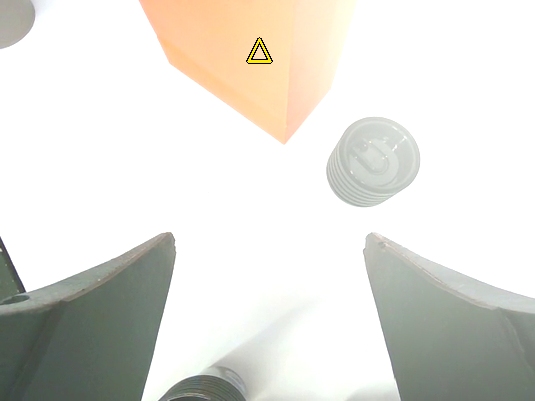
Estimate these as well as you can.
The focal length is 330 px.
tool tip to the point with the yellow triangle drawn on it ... 19.4 cm
